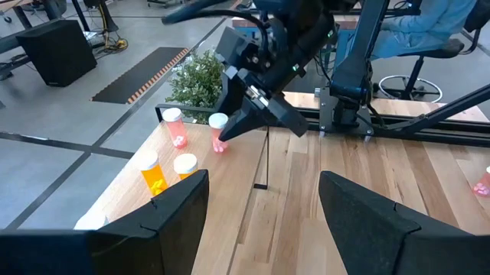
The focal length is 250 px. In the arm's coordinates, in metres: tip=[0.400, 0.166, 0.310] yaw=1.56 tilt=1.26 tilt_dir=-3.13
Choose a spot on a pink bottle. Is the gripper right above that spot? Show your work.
Pink bottle: at (172, 114)
Spot straight below the gripper: below the picture
Gap right in the picture: about -0.130 m
Gap up in the picture: about 0.240 m
Picture right, in the arm's axes = (cos(yaw), sin(yaw)) = (cos(1.56), sin(1.56)) = (0.011, 1.000)
Picture up, in the arm's axes = (-sin(yaw), cos(yaw)) = (-1.000, 0.011)
Move = gap right * picture right + gap up * picture up = -0.130 * (0.011, 1.000) + 0.240 * (-1.000, 0.011) = (-0.241, -0.127) m
Goal = tip + move = (0.400, 0.166) + (-0.241, -0.127) = (0.159, 0.039) m
Length of the move = sqrt((-0.241)^2 + (-0.127)^2) = 0.272 m
Lined up (within 0.02 m)? 0.272 >= 0.02, so no
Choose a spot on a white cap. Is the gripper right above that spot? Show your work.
White cap: at (186, 160)
Spot straight below the gripper: below the picture
Gap right in the picture: about -0.091 m
Gap up in the picture: about 0.140 m
Picture right, in the arm's axes = (cos(yaw), sin(yaw)) = (cos(1.56), sin(1.56)) = (0.011, 1.000)
Picture up, in the arm's axes = (-sin(yaw), cos(yaw)) = (-1.000, 0.011)
Move = gap right * picture right + gap up * picture up = -0.091 * (0.011, 1.000) + 0.140 * (-1.000, 0.011) = (-0.141, -0.089) m
Goal = tip + move = (0.400, 0.166) + (-0.141, -0.089) = (0.259, 0.077) m
Length of the move = sqrt((-0.141)^2 + (-0.089)^2) = 0.167 m
Lined up (within 0.02 m)? 0.167 >= 0.02, so no
